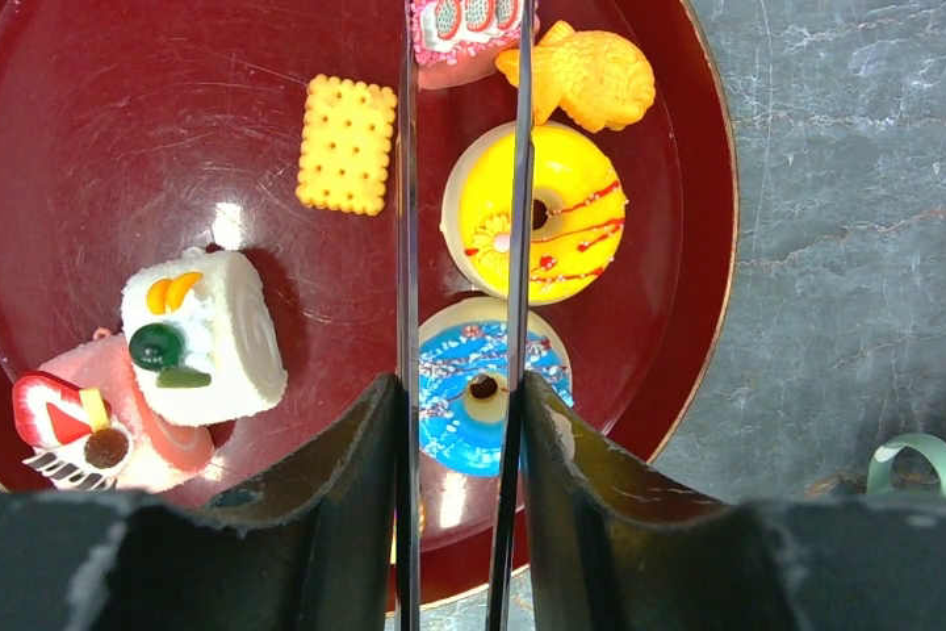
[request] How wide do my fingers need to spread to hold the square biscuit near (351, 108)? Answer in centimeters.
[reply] 3.2 centimeters
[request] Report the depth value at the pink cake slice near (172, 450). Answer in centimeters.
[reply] 19.1 centimeters
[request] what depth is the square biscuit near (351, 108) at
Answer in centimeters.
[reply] 20.7 centimeters
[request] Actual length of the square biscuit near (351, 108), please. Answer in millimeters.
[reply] 47 millimeters
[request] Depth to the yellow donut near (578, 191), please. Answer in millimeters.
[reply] 202 millimeters
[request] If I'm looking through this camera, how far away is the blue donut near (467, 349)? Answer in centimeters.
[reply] 20.4 centimeters
